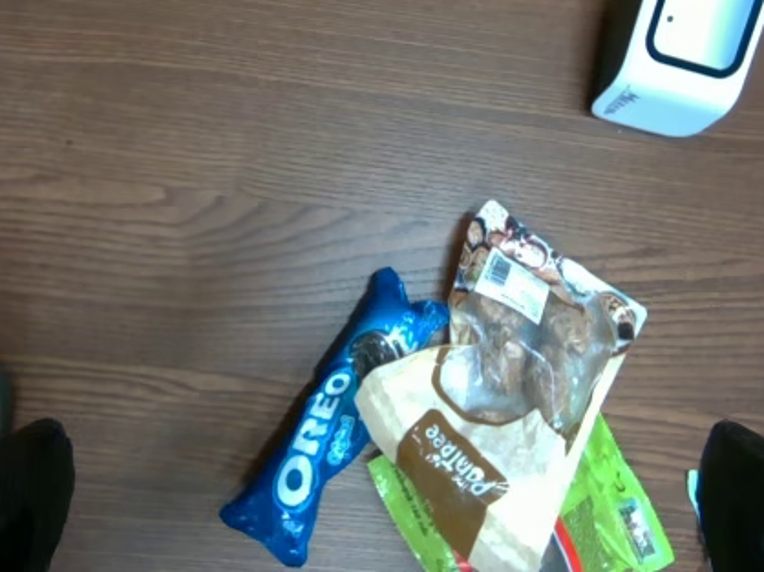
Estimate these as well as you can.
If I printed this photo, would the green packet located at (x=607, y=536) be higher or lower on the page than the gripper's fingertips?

lower

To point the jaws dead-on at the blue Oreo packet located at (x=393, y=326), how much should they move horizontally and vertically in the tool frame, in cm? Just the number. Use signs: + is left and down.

-1.1, 14.6

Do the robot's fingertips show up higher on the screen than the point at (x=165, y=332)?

no

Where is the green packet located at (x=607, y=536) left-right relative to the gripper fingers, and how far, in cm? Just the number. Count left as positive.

-15.7

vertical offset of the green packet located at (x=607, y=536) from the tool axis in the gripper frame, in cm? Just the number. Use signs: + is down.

28.2

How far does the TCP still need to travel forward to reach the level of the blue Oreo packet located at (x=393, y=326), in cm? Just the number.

25.5

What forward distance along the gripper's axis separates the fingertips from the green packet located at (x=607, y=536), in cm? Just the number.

20.3

